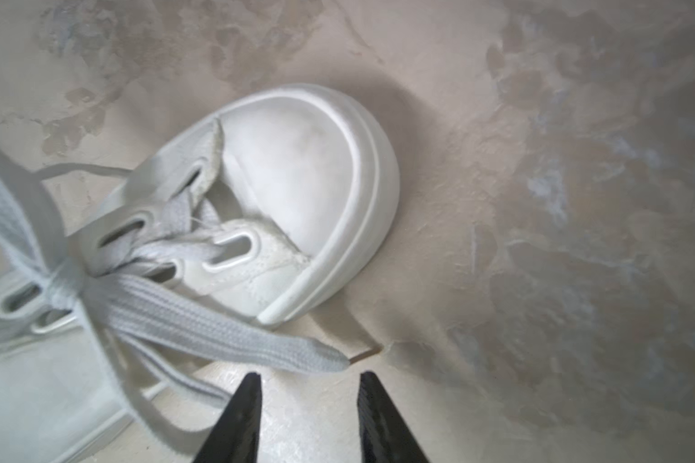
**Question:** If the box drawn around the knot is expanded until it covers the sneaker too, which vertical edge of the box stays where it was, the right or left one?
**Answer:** left

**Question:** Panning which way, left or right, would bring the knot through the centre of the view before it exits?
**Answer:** left

